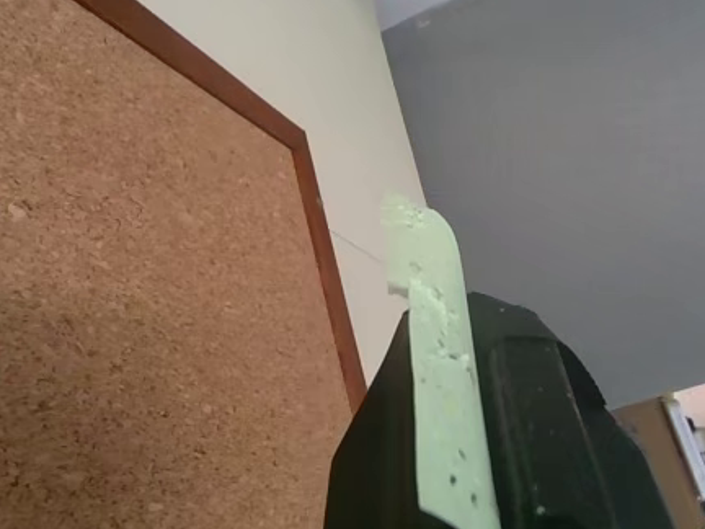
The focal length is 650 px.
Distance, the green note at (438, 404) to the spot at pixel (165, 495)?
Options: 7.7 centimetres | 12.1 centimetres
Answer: 12.1 centimetres
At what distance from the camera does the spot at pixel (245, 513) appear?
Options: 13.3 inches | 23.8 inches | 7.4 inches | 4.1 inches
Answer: 7.4 inches
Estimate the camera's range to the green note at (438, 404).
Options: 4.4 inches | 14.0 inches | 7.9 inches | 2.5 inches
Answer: 2.5 inches
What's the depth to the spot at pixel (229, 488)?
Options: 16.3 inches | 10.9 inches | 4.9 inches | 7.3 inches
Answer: 7.3 inches
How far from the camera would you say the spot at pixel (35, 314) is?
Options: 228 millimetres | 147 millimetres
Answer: 147 millimetres
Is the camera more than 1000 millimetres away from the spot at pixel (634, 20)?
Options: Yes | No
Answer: No
